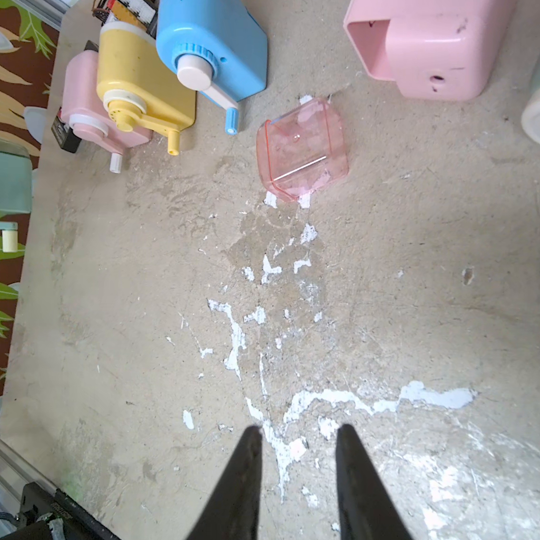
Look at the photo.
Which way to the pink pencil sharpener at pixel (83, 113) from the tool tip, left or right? Left!
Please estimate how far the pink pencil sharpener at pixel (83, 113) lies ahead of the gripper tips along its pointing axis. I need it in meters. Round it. Around 0.29 m to go.
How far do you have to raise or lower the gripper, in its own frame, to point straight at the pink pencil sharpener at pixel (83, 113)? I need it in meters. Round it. Shift 0.07 m up.
